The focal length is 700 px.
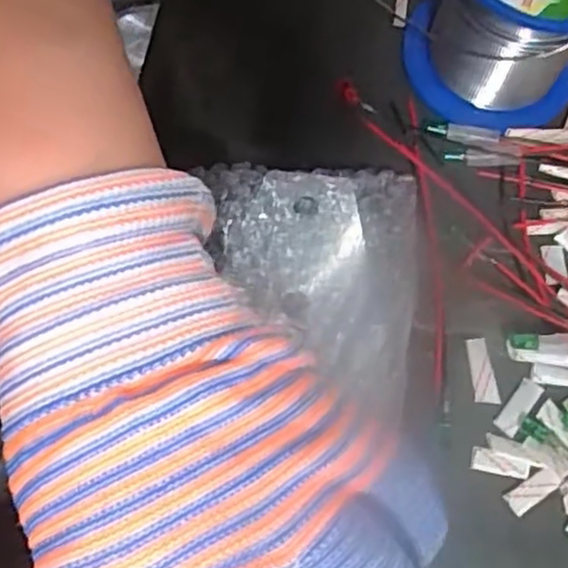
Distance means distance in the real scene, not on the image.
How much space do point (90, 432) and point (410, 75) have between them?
0.174m

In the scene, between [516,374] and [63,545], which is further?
[516,374]

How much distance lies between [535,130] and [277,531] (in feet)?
0.572

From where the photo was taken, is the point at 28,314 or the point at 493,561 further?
the point at 493,561

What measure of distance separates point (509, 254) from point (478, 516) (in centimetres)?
8.7

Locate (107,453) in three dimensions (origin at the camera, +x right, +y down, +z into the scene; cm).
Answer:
(-3.8, 3.6, 15.1)

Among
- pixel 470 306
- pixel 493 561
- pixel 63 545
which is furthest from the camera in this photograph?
pixel 470 306

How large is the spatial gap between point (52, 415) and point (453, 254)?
141 millimetres

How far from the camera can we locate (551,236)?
24.2 cm

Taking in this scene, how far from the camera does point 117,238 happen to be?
0.559 feet

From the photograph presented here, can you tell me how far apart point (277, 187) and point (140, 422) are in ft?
0.334

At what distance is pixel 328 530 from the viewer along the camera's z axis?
0.153m

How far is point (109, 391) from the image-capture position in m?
0.158

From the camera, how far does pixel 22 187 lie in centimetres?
17.1

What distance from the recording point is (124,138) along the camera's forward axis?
18.1 centimetres

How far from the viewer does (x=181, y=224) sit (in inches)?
7.23

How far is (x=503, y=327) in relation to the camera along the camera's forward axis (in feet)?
0.760

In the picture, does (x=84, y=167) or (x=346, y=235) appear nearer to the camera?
(x=84, y=167)

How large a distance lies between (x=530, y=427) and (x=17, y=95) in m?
0.177

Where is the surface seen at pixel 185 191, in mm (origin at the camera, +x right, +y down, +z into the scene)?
(-25, -24, 181)

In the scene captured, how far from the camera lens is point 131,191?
171 millimetres

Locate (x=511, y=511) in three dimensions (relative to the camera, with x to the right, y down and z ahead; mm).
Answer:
(70, 70, 213)

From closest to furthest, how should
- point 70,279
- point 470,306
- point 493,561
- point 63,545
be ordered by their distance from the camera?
1. point 63,545
2. point 70,279
3. point 493,561
4. point 470,306
